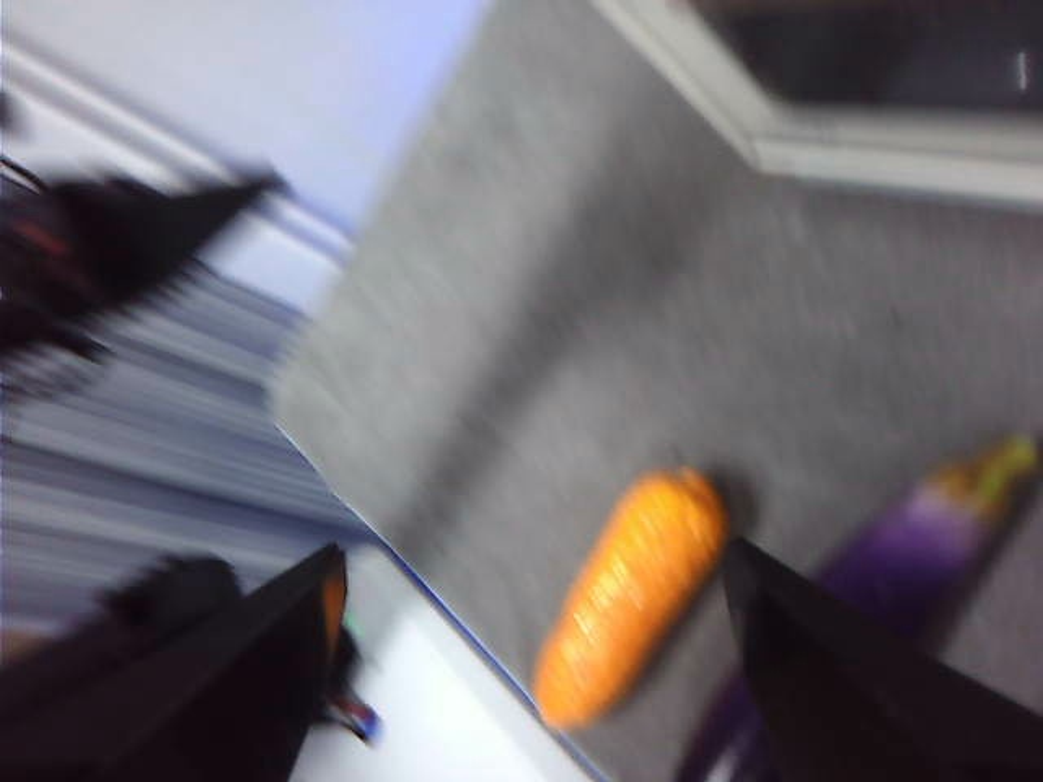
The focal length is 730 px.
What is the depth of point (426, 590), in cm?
48.5
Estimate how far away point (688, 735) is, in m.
0.325
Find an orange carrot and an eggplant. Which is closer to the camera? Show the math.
Orange carrot: at (628, 595), depth ≈ 32.8 cm
Eggplant: at (921, 528), depth ≈ 28.7 cm
Depths: 28.7 < 32.8
Closer to the camera: eggplant
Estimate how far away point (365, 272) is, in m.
0.693
